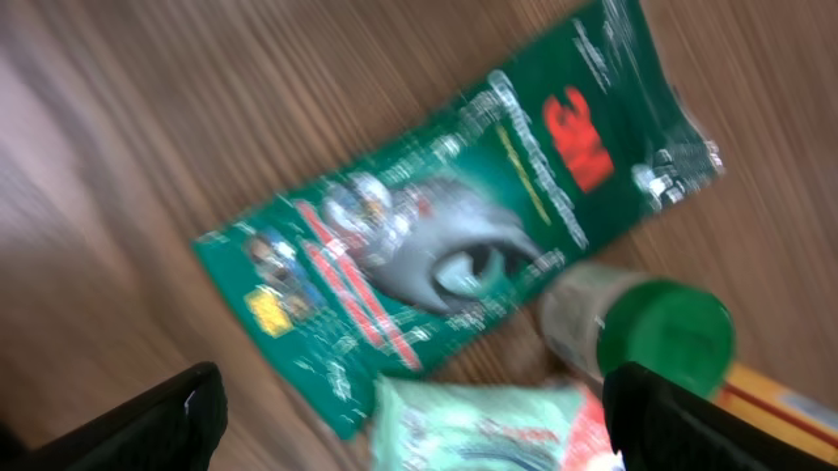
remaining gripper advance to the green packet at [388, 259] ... 13.5 cm
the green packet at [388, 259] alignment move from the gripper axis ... 1.7 cm left, 4.3 cm down
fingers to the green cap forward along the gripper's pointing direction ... 9.2 cm
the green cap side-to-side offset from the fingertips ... 12.0 cm right
